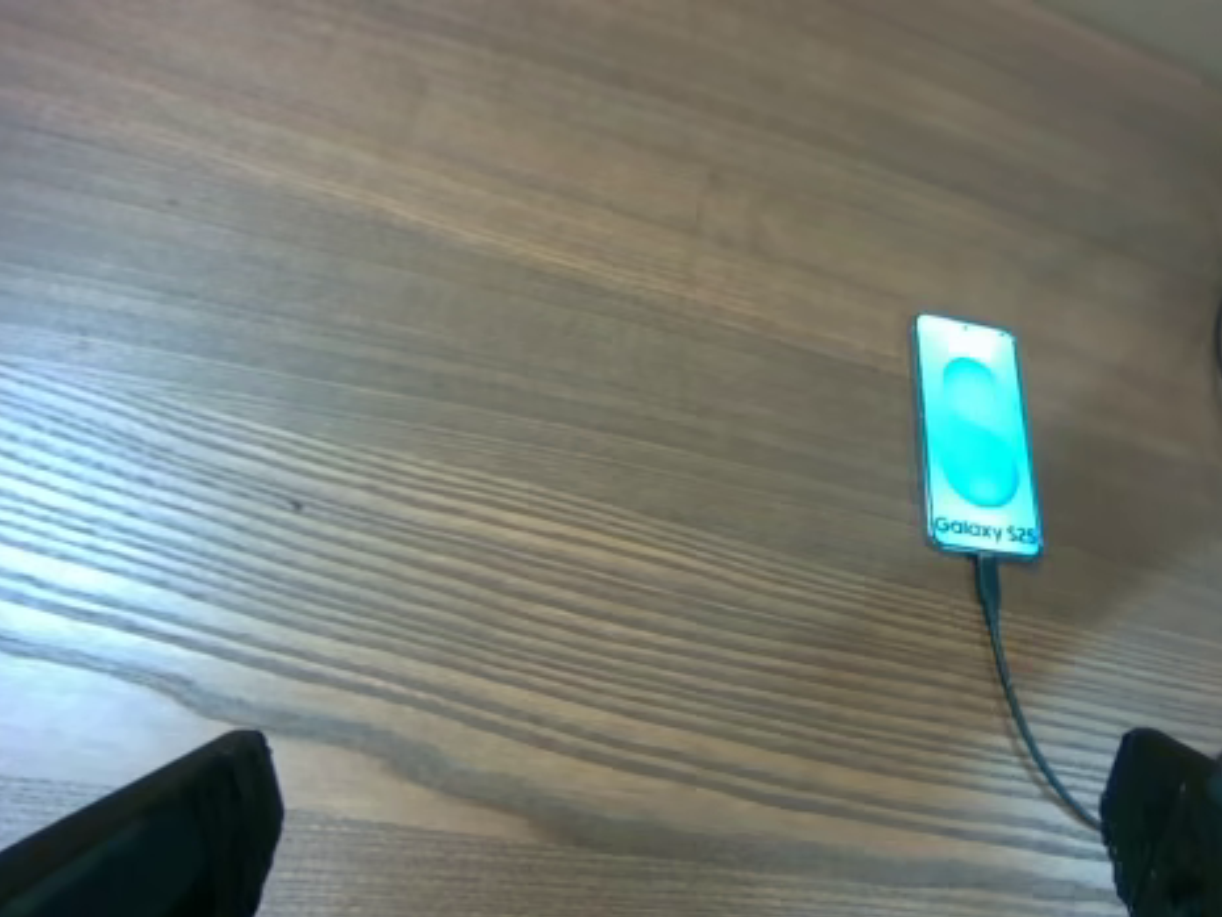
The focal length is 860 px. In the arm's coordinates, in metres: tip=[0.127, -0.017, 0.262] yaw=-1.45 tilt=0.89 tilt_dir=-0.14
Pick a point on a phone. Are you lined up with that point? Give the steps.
Phone: at (973, 419)
Where the gripper would land if it went straight down: (482, 809)
Offset right in the picture: about 0.256 m
Offset up in the picture: about 0.214 m
Picture right, in the arm's axes = (cos(yaw), sin(yaw)) = (cos(-1.45), sin(-1.45)) = (0.121, -0.993)
Picture up, in the arm's axes = (-sin(yaw), cos(yaw)) = (0.993, 0.121)
Move = offset right * picture right + offset up * picture up = 0.256 * (0.121, -0.993) + 0.214 * (0.993, 0.121) = (0.243, -0.228) m
Target = tip + move = (0.127, -0.017) + (0.243, -0.228) = (0.370, -0.245) m
Length of the move = sqrt(0.243^2 + (-0.228)^2) = 0.333 m
Lined up (within 0.02 m)? 0.333 >= 0.02, so no
